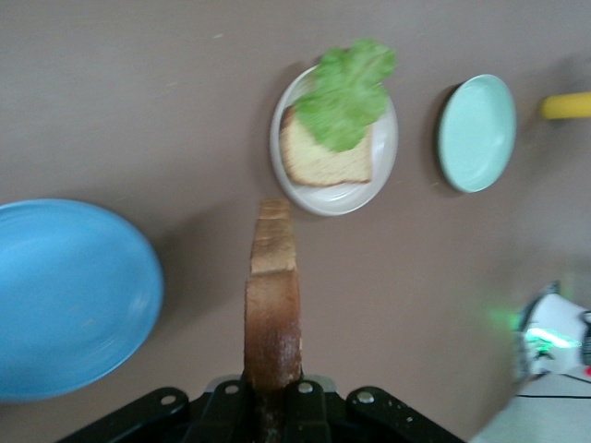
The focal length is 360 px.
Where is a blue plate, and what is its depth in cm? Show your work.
Position in the image: (478, 122)
Opposite edges: (477, 77), (477, 190)
Size in the image = 190 - 77 = 113 px
Real size ≈ 19.5 cm
Depth = focal length * real size / size in the image = 360 * 19.5 / 113 = 62.1 cm
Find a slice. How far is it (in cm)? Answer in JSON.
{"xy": [310, 163], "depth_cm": 46.5}
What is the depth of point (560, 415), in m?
0.894
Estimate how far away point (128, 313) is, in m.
0.394
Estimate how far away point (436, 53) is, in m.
0.567
